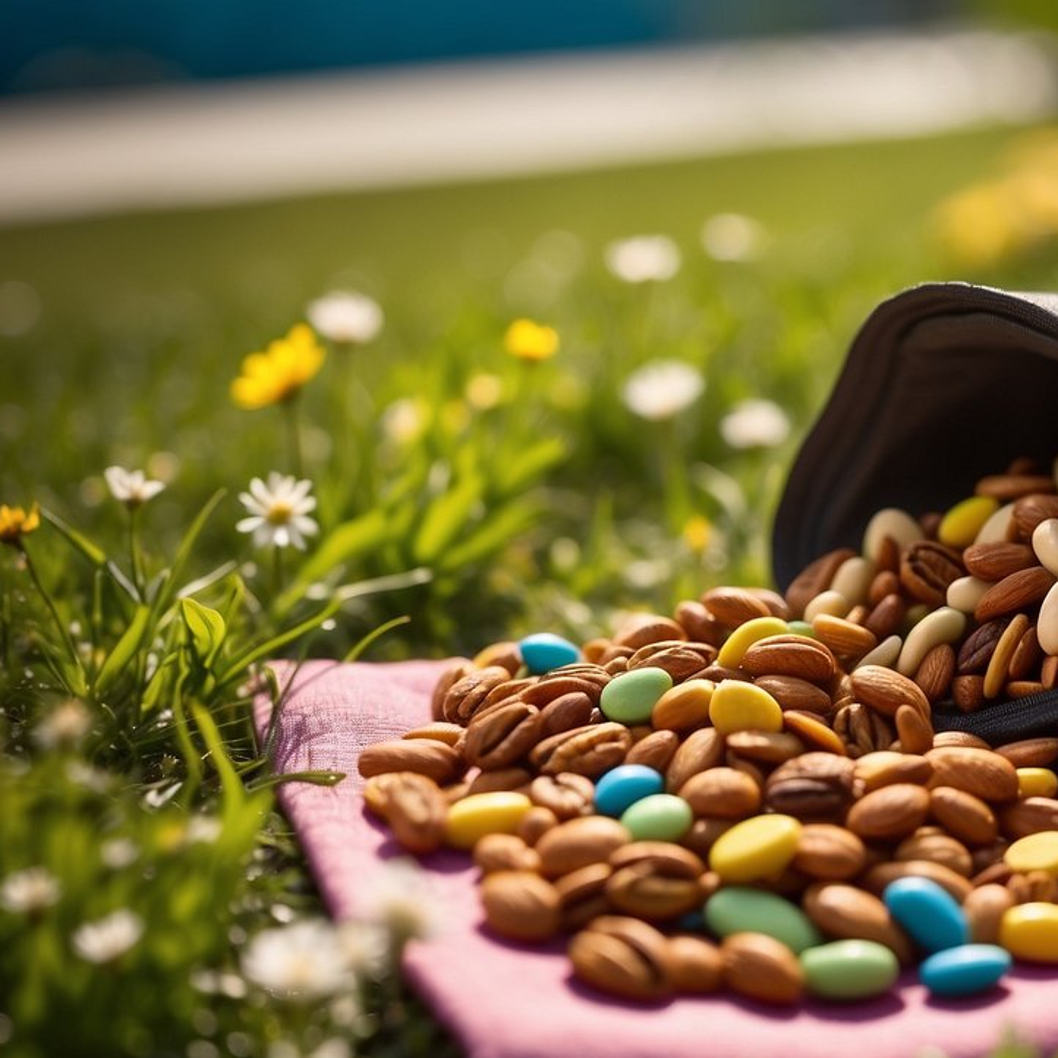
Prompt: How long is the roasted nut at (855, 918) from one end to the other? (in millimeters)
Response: 25 mm

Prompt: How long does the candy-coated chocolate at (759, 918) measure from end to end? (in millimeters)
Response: 24 mm

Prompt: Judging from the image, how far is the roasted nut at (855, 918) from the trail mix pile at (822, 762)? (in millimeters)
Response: 43 mm

